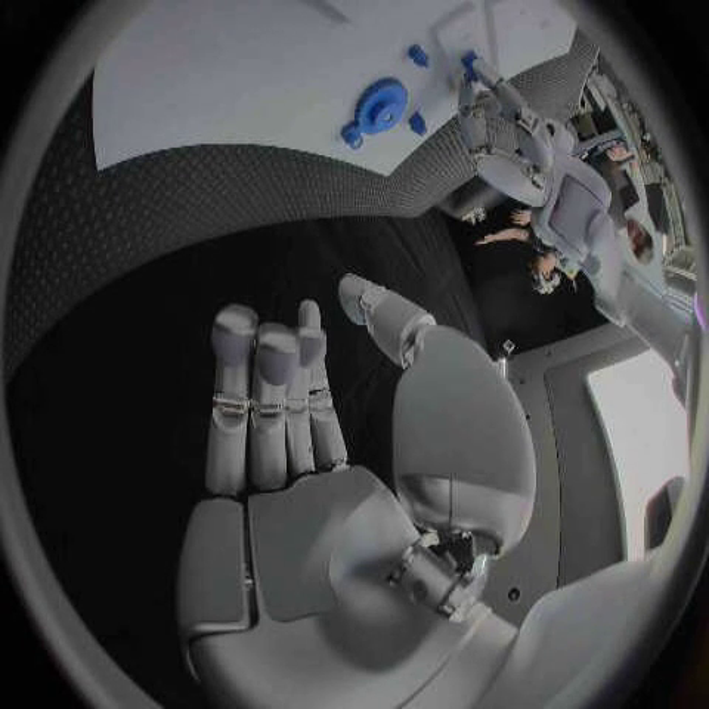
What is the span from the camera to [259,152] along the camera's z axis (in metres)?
0.143

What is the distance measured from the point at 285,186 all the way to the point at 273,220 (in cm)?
6.2

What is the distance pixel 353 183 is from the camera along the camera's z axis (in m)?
0.292

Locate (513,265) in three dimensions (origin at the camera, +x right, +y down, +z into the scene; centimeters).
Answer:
(235.0, -101.8, 216.2)

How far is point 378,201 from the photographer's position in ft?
1.351

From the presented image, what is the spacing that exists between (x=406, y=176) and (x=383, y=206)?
0.350 feet

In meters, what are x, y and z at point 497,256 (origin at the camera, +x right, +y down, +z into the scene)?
(2.174, -1.150, 2.311)

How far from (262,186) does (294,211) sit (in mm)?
93

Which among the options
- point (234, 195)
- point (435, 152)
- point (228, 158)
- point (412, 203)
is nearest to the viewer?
point (228, 158)

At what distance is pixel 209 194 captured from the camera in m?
0.144

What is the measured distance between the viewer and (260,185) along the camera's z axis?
18.3 cm

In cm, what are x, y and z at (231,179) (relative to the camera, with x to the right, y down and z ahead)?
(-11.8, -14.0, 14.9)

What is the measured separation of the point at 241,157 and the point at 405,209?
1.823 ft

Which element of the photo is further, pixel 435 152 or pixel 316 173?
pixel 435 152

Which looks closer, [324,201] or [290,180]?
[290,180]

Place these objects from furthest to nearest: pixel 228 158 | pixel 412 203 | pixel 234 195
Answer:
pixel 412 203
pixel 234 195
pixel 228 158

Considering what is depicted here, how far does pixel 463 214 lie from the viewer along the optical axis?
1.444m

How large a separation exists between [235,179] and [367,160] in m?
0.190

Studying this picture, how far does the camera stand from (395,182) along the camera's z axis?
0.355 meters

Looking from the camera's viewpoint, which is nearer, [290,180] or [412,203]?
[290,180]

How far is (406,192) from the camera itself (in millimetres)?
435

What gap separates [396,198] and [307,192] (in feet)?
0.964

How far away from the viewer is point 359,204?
1.241 ft
